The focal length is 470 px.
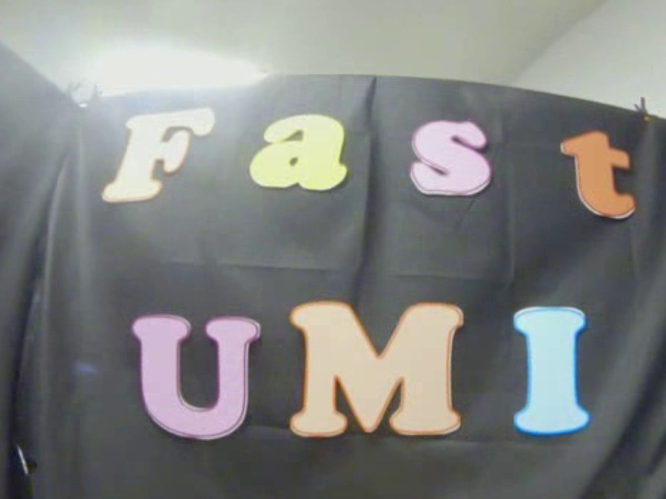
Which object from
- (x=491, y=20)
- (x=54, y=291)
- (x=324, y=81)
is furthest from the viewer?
(x=491, y=20)

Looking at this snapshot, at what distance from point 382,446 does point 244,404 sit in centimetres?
32.6

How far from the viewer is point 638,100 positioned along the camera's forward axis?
117.9cm

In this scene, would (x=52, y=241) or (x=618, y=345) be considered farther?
(x=52, y=241)

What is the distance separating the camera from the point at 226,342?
1.017 m

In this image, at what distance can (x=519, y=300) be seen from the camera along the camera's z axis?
38.75 inches

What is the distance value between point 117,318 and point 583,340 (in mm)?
1100

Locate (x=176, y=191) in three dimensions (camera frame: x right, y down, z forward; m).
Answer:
(-0.402, -0.187, 1.169)

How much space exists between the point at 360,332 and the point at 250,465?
0.423 m

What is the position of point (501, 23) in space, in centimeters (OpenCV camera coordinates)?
(65.9, -114.9, 168.0)

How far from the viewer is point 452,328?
98.0cm

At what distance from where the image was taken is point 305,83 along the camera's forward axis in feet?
4.097

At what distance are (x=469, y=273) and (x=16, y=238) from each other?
45.74 inches

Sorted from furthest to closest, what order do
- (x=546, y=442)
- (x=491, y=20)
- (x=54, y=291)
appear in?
(x=491, y=20), (x=54, y=291), (x=546, y=442)

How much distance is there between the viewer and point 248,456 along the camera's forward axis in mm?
928

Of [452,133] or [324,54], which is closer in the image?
[452,133]

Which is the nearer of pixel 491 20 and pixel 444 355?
pixel 444 355

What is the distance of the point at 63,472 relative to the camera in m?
0.890

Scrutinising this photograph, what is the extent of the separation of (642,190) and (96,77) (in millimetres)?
1793

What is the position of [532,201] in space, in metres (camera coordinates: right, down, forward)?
(0.465, -0.149, 1.045)

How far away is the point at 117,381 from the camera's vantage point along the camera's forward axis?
1000 mm

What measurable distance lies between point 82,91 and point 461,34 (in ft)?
4.842

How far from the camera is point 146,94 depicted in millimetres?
1311
